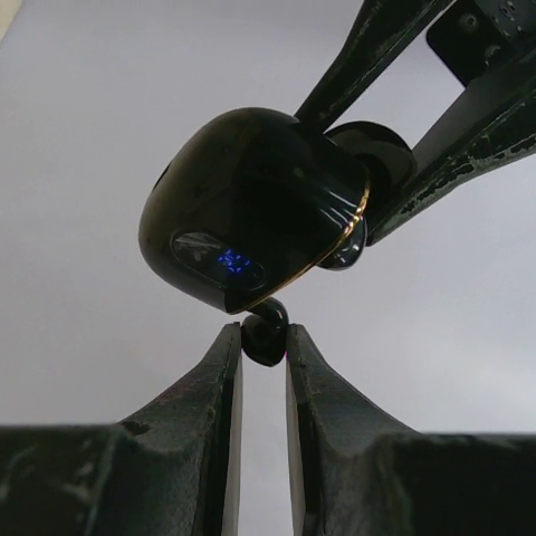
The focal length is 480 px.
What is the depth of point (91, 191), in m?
0.494
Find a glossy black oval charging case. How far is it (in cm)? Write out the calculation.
Pixel: (257, 200)
Edges: (170, 164), (344, 266)
Size in the image = √((344 − 170)² + (266 − 164)²) = 202 px
True size ≈ 4.0 cm
Distance from the camera = focal length × true size / size in the image = 480 × 4.0 / 202 = 9.5 cm
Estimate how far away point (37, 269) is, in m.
0.483
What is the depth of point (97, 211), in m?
0.496
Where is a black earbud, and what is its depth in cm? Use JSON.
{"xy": [264, 329], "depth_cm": 14.0}
